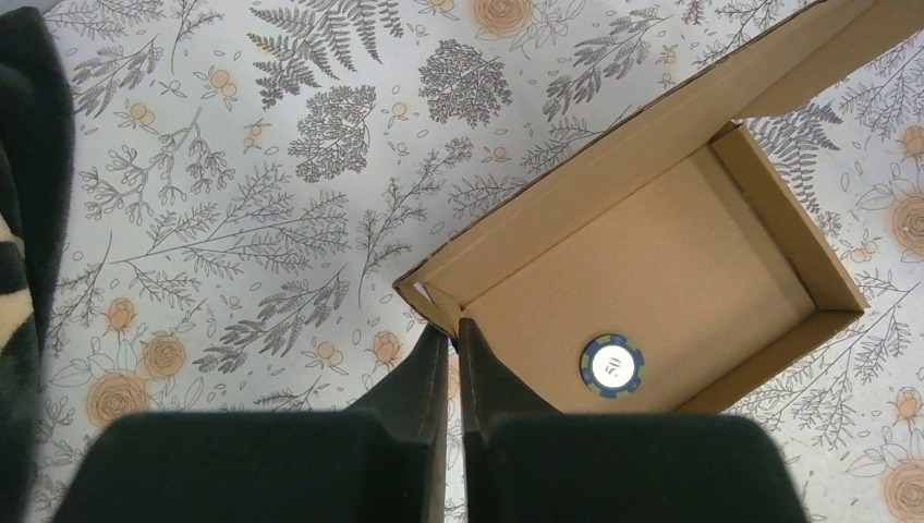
Q: Which way must the camera pan, left or right, for the blue poker chip @ (610,359) to leave the frame without ever passing the middle?
A: left
Q: Because of the floral cloth @ (309,131), which side of the frame is the risky lane, right or left?
A: left
